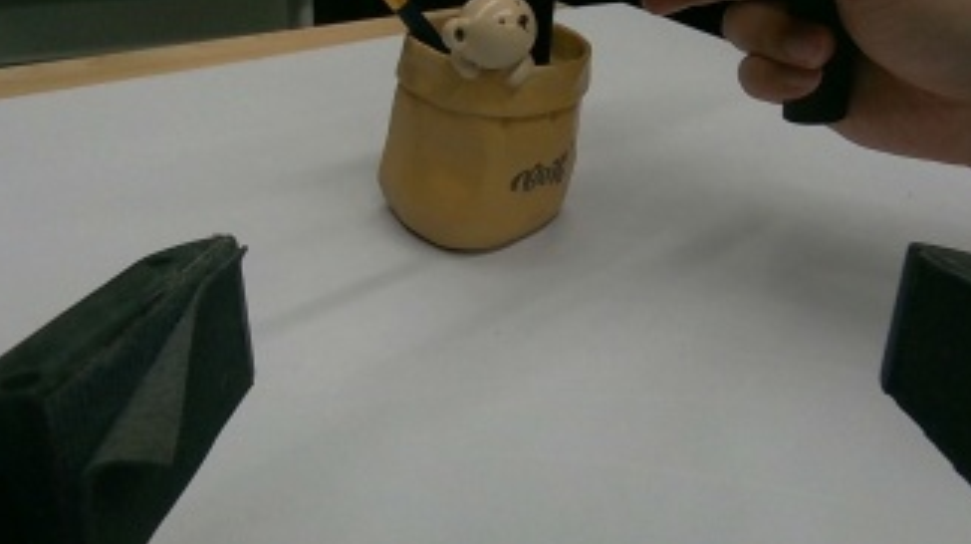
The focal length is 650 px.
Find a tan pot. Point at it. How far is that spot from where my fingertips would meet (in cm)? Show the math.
Where the fingertips would meet: pixel (555, 273), depth ≈ 11.4 cm
Tan pot: pixel (482, 133), depth ≈ 23.9 cm
Ahead = object depth - fingertip depth = 23.9 - 11.4 = 12.5 cm
Right of the fingertips ≈ -1.6 cm
Down from the fingertips ≈ -4.3 cm
Total distance = √(ahead² + right² + down²) = √(12.5² + (-1.6)² + (-4.3)²) = 13.3 cm
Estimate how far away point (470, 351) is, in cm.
22.1
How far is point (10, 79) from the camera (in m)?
0.391
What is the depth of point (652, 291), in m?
0.262
